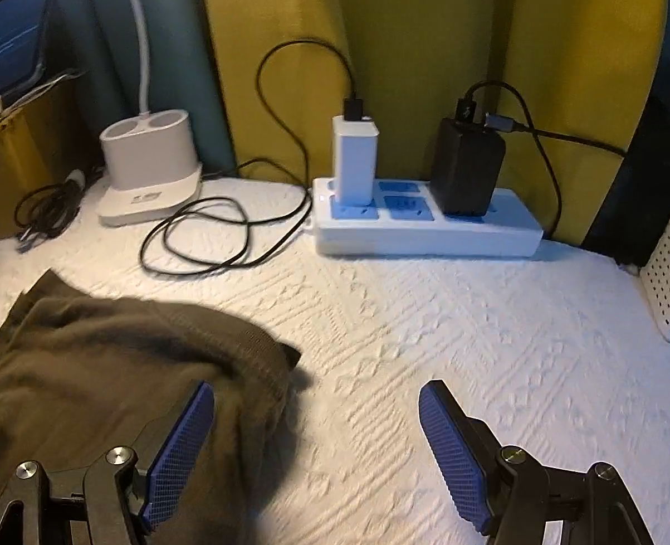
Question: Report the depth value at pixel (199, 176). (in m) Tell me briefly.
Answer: The depth is 0.307 m.

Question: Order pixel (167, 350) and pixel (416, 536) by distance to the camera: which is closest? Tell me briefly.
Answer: Pixel (416, 536) is nearer the lens.

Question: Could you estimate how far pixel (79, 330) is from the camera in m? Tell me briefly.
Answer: Around 0.157 m.

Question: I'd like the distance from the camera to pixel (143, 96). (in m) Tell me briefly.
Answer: Depth: 0.259 m.

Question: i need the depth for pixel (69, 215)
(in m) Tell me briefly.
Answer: Somewhere near 0.267 m.

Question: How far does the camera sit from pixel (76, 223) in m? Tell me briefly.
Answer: 0.268 m, roughly.

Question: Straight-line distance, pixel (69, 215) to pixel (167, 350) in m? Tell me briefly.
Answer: They're about 0.238 m apart.

